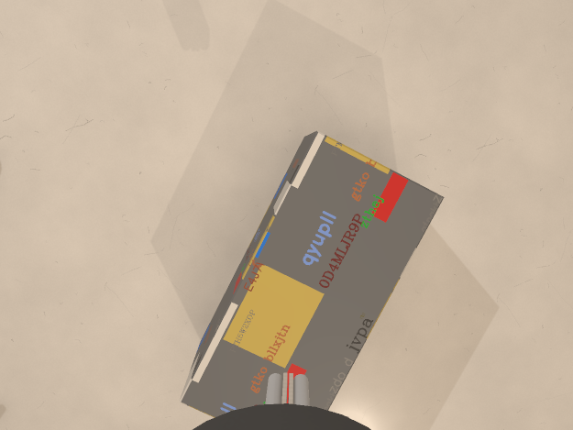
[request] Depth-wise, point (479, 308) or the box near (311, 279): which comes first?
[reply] The box near (311, 279).
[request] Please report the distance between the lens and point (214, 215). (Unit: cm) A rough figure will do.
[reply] 31 centimeters.
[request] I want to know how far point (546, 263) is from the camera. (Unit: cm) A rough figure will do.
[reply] 33 centimeters.
